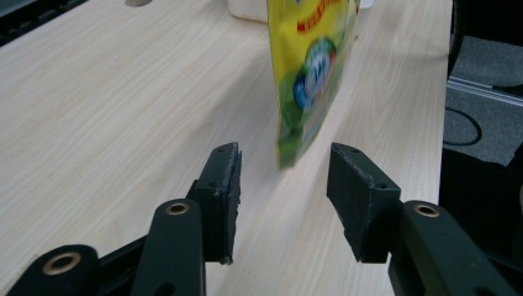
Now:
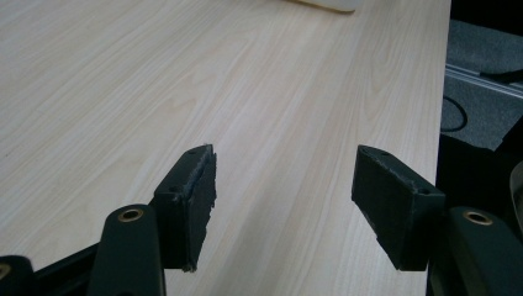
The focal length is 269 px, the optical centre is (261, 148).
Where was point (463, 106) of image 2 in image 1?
[476, 120]
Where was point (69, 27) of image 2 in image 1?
[100, 61]
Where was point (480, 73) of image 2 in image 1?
[493, 86]
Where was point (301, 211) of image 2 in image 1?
[311, 225]
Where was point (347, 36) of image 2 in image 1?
[351, 60]
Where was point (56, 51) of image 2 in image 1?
[89, 82]
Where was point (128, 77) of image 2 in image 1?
[152, 103]
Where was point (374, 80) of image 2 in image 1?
[378, 101]
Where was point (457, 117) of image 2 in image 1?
[470, 131]
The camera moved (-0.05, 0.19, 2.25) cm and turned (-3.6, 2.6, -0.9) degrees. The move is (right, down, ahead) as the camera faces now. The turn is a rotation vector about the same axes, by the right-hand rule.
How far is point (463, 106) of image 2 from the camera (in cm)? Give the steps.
Same point in image 1: (476, 120)
Lens distortion: small
Without the rotation = (476, 120) rotated by (3.6, -2.6, 0.9) degrees = (459, 107)
Disparity in x = 459 - 463 = -4 px, too small to triangulate
Depth: about 123.2 cm
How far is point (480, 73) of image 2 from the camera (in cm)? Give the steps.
Same point in image 1: (493, 86)
Lens distortion: small
Without the rotation = (493, 86) rotated by (3.6, -2.6, 0.9) degrees = (477, 74)
Disparity in x = 477 - 480 = -3 px, too small to triangulate
Depth: about 136.5 cm
